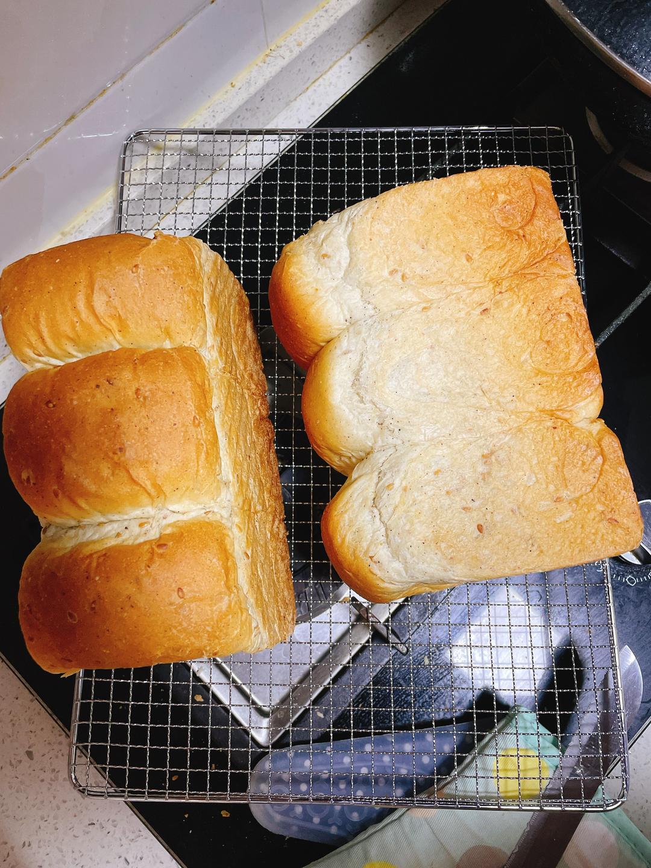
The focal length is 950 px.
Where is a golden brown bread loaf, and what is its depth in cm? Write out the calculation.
Position in the image: (453, 386)
Opposite edges: (401, 187), (498, 576)
Size in the image = sqrt((498 - 401)^2 + (576 - 187)^2) = 401 px
Physical size: about 18.6 cm
Depth = focal length * physical size / size in the image = 950 * 18.6 / 401 = 44.1 cm
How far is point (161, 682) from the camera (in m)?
0.507
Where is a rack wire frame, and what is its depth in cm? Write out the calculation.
Position in the image: (439, 627)
Opposite edges: (288, 132), (402, 804)
Size in the image = sqrt((402 - 288)^2 + (804 - 132)^2) = 682 px
Physical size: about 37.6 cm
Depth = focal length * physical size / size in the image = 950 * 37.6 / 682 = 52.4 cm
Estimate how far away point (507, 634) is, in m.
0.527
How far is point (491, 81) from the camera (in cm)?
57.3
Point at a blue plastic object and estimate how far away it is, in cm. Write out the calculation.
Position in the image: (351, 780)
Opposite edges: (251, 810), (473, 742)
Size in the image = sqrt((473 - 251)^2 + (810 - 742)^2) = 232 px
Physical size: about 12.4 cm
Depth = focal length * physical size / size in the image = 950 * 12.4 / 232 = 50.8 cm
